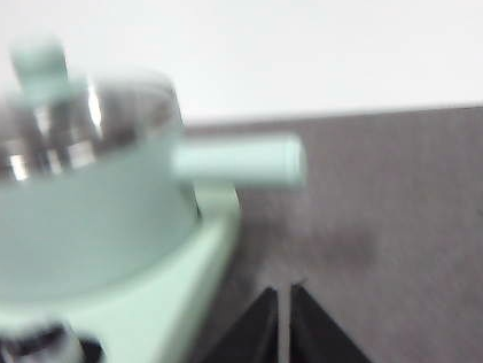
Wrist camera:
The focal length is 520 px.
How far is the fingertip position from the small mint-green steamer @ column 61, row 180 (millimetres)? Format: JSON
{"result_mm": 200}
